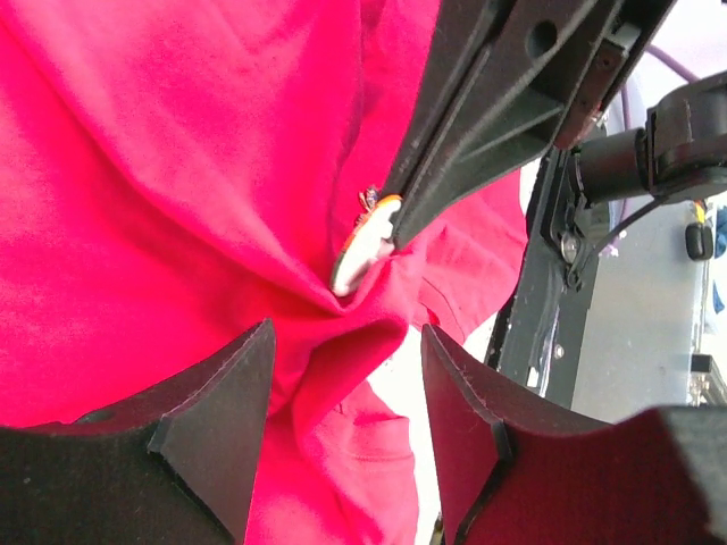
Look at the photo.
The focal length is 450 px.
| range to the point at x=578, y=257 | 42.1 cm |
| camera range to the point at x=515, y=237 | 33.7 cm |
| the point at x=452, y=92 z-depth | 14.2 cm |
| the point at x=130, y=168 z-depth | 14.8 cm |
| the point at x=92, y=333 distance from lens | 15.3 cm |
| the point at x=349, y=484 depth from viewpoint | 19.1 cm |
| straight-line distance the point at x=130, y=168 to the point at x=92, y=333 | 5.8 cm |
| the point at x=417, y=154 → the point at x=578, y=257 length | 32.6 cm |
